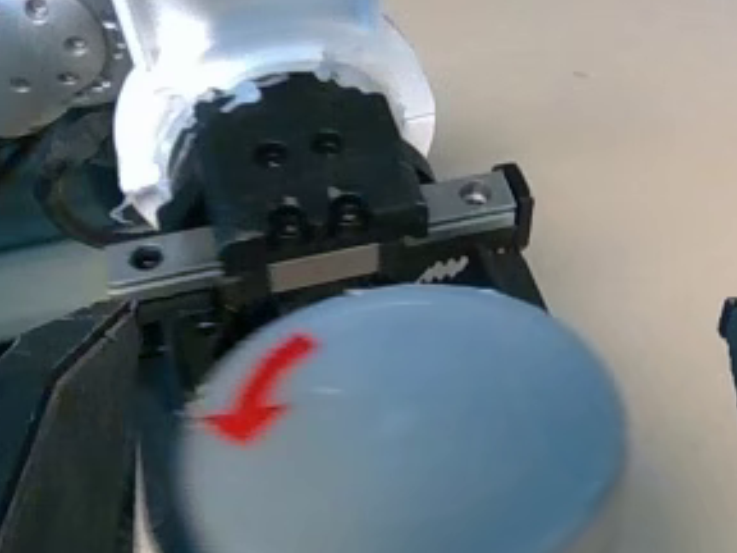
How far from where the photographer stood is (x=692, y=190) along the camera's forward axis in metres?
0.46

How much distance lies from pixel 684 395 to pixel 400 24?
333mm

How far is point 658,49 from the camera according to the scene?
0.56 meters

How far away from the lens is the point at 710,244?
43.1cm

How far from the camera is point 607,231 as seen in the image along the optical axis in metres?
0.45

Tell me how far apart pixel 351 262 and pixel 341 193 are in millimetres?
12

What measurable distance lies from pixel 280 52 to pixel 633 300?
0.26 meters

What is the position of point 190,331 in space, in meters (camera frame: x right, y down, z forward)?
(-0.029, 0.009, 0.166)

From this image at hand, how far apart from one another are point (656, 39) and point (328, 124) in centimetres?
43.3

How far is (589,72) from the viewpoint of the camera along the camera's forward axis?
1.799ft

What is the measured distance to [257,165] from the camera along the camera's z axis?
17.3 centimetres

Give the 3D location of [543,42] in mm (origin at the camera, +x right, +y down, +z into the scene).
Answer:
(100, -134, 580)

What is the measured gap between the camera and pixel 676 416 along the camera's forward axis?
36.7 cm

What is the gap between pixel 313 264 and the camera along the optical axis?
0.17 m

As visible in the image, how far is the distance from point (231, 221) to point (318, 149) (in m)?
0.02

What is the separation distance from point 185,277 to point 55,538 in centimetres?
7.8

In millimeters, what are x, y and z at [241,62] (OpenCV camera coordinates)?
(-24, -40, 191)

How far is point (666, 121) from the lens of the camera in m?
0.50
